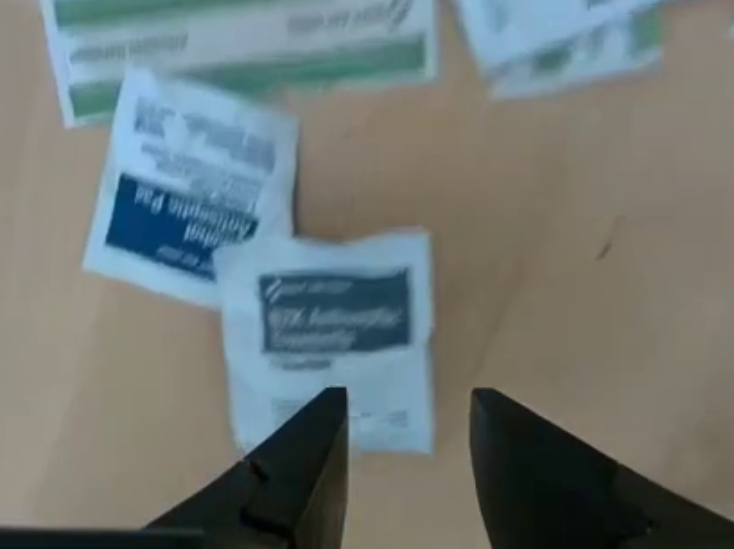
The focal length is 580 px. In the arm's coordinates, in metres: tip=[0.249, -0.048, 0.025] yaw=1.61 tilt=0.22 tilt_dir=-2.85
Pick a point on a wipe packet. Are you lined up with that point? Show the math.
Wipe packet: pixel (325, 302)
Spot straight below the gripper: (387, 377)
Gap right in the picture ≈ -0.014 m
Gap up in the picture ≈ 0.019 m
Picture right, in the arm's axes = (cos(yaw), sin(yaw)) = (cos(1.61), sin(1.61)) = (-0.039, 0.999)
Picture up, in the arm's axes = (-sin(yaw), cos(yaw)) = (-0.999, -0.039)
Move = gap right × picture right + gap up × picture up = -0.014 × (-0.039, 0.999) + 0.019 × (-0.999, -0.039) = (-0.018, -0.015) m
Target = tip + move = (0.249, -0.048) + (-0.018, -0.015) = (0.231, -0.063) m
Length of the move = √((-0.018)² + (-0.015)²) = 0.023 m
Lined up (within 0.02 m)? 0.023 ≥ 0.02, so no
